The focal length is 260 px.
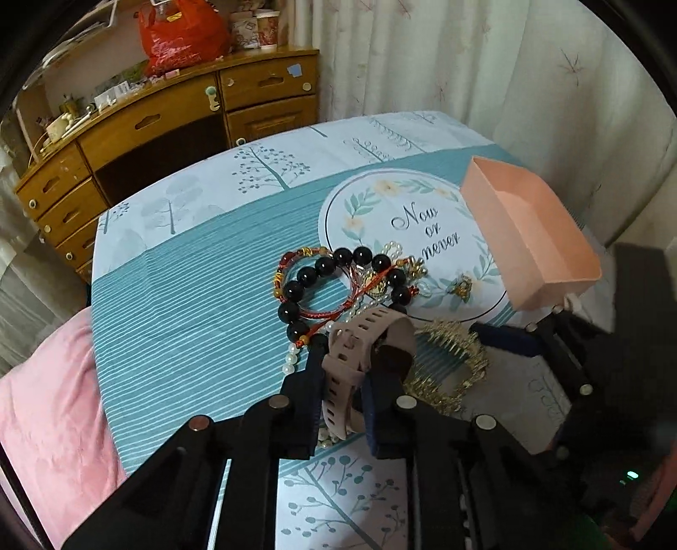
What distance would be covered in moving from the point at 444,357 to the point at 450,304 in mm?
45

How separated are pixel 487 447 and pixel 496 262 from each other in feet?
0.704

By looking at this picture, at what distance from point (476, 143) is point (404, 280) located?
0.369 m

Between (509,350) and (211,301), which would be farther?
(211,301)

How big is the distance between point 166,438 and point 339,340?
143 mm

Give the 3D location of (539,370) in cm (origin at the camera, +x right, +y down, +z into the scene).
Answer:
(17.3, 7.1, 16.6)

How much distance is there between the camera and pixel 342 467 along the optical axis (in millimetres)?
133

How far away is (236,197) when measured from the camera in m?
0.250

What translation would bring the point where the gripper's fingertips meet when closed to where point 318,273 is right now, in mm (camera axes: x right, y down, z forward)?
(-13, -45, 57)

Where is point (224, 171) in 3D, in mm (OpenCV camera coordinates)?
(-140, -143, 277)

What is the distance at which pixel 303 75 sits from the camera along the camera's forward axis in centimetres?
66.2

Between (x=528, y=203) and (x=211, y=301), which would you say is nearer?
(x=211, y=301)

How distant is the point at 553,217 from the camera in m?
0.241

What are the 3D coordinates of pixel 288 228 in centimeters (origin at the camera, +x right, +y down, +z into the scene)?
(-4.4, -5.3, 22.9)

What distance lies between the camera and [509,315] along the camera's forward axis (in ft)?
0.633

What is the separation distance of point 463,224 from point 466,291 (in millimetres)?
88

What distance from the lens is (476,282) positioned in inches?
8.25

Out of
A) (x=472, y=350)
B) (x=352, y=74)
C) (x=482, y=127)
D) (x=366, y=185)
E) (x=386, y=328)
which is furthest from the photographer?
(x=352, y=74)

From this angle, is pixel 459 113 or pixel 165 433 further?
pixel 459 113

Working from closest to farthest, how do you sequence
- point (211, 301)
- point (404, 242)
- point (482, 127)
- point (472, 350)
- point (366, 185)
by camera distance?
point (472, 350), point (211, 301), point (404, 242), point (366, 185), point (482, 127)

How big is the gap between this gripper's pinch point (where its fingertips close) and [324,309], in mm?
62

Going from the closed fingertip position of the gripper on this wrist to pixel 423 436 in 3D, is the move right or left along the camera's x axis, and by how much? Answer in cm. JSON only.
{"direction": "right", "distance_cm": 2.4}

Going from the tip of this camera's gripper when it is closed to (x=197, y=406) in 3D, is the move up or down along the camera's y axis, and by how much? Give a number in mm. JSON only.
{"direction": "down", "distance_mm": 46}

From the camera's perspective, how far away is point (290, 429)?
0.070 m

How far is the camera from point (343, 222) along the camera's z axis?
0.773 feet

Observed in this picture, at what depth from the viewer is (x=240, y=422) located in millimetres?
72

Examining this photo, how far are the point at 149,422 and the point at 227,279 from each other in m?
0.131
